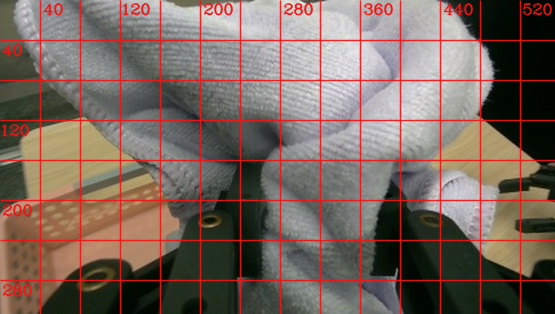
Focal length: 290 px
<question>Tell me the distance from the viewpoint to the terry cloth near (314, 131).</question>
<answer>7.1 centimeters</answer>
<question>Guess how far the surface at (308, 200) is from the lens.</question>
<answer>7.4 centimeters</answer>
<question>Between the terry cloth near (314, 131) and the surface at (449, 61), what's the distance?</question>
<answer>3.5 centimeters</answer>
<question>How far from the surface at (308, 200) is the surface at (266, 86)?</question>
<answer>3.1 centimeters</answer>
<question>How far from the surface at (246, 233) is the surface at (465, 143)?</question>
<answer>61.6 centimeters</answer>
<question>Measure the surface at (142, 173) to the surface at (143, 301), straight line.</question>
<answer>30.3 centimeters</answer>
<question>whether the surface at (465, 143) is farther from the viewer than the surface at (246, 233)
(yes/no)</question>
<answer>yes</answer>
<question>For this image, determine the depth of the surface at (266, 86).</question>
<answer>7.0 centimeters</answer>
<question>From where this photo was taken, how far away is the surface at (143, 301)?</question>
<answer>6.1 centimeters</answer>
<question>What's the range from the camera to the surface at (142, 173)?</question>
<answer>33.4 centimeters</answer>
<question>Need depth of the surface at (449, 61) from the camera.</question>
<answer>6.5 centimeters</answer>
